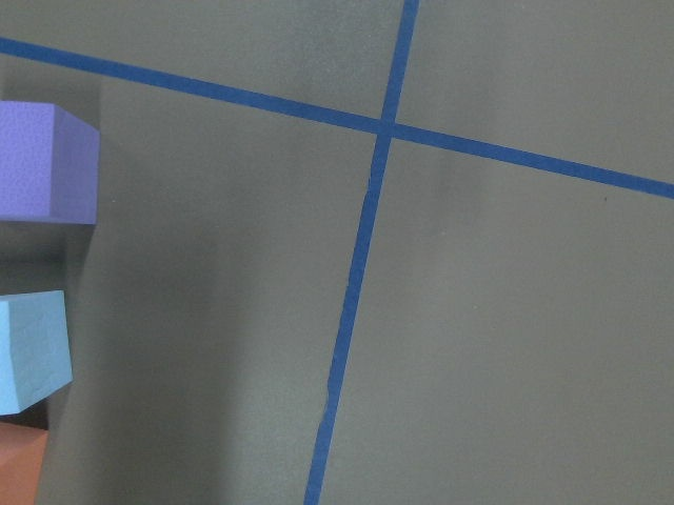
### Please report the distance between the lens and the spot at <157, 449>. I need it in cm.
About 32.2 centimeters.

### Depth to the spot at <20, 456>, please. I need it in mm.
About 287 millimeters.

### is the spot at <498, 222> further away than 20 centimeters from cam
Yes.

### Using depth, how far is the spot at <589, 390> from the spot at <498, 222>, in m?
About 0.139 meters.

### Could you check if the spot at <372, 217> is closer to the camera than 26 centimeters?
No.

